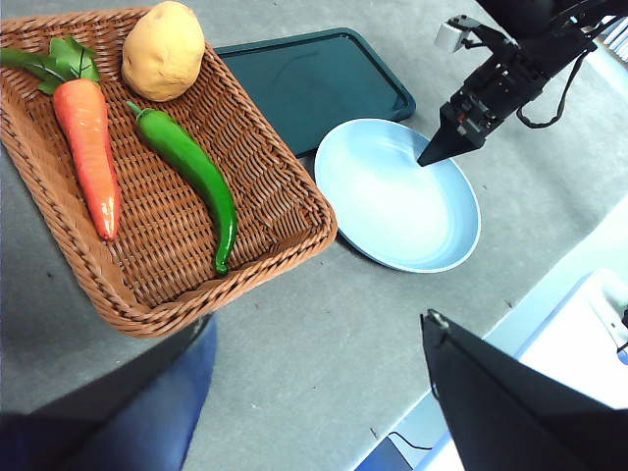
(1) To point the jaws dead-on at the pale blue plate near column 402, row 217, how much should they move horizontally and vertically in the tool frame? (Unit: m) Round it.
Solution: right: 0.09 m, down: 0.08 m
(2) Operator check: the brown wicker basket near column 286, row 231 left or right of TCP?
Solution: left
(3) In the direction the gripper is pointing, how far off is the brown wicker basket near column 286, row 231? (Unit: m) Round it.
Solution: 0.25 m
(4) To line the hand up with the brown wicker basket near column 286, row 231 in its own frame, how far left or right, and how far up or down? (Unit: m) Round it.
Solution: left: 0.03 m, down: 0.06 m
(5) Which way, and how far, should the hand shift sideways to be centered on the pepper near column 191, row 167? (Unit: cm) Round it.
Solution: left: 11 cm
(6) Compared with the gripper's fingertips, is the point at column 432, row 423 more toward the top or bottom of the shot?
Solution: bottom
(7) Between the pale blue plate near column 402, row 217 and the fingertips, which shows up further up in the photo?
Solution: the pale blue plate near column 402, row 217
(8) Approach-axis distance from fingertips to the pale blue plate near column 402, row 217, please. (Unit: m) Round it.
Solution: 0.35 m
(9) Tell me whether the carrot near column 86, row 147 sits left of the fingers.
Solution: yes
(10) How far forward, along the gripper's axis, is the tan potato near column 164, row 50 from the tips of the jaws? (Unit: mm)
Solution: 295 mm
